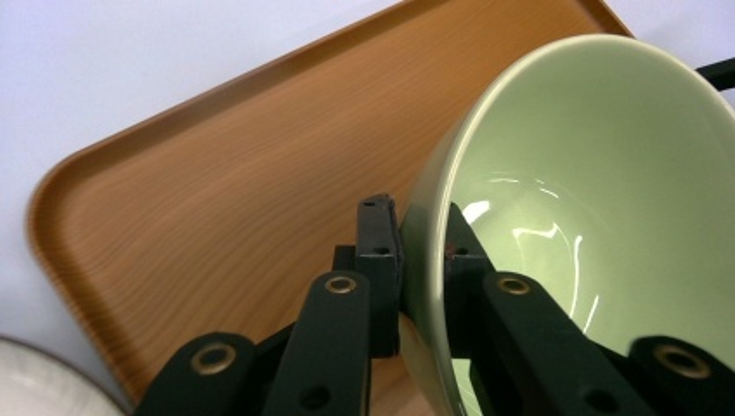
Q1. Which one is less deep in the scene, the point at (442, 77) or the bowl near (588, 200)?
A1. the bowl near (588, 200)

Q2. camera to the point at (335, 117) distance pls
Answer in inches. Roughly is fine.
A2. 8in

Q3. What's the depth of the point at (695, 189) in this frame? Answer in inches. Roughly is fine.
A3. 5in

